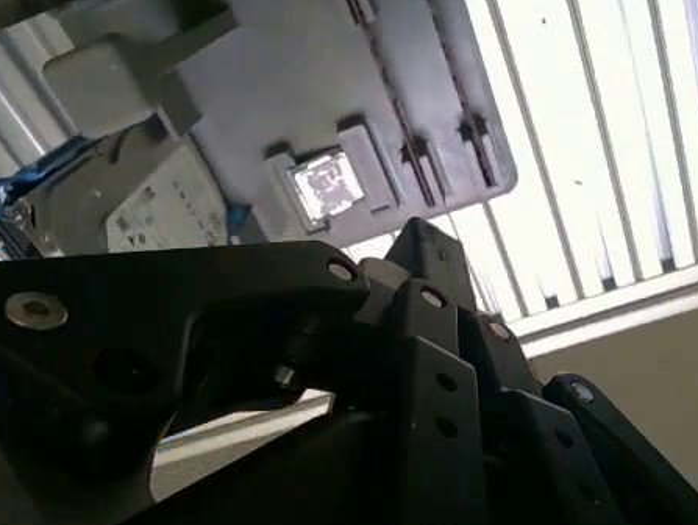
(1) camera to the spot at <222, 344> distance pls
(Unit: inches) Answer in JSON.
Solution: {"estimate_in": 3.8}
(2) Range to the spot at <358, 300> in inches? Answer in JSON.
Solution: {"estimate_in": 4.3}
(3) Is the spot at <539, 325> further away from the camera than the spot at <452, 13>? Answer in JSON.
Solution: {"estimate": true}
(4) If I'm looking through this camera, how far away is the spot at <417, 158> in inches? Answer in JSON.
Solution: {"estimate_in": 13.7}
(5) Out of the spot at <347, 102> and the spot at <103, 85>, which is closer in? Answer in JSON.
Solution: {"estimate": "spot at <103, 85>"}
(6) Find the distance between the spot at <358, 300> and the spot at <103, 85>. (Unit: inches) Answer in JSON.
Solution: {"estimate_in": 6.1}
(7) If you stretched a string from the spot at <222, 344> straight to the spot at <539, 325>, how long would it be in inches? Answer in JSON.
Solution: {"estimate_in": 14.2}
